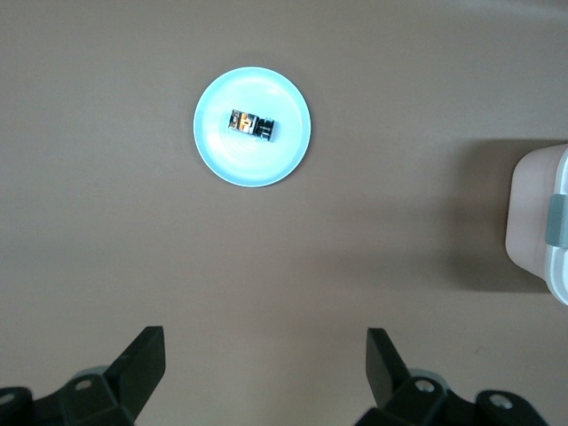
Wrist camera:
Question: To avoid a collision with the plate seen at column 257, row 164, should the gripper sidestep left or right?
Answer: right

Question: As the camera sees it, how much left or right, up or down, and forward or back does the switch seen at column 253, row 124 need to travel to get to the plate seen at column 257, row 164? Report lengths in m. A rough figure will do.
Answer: right 0.00, down 0.05 and forward 0.04

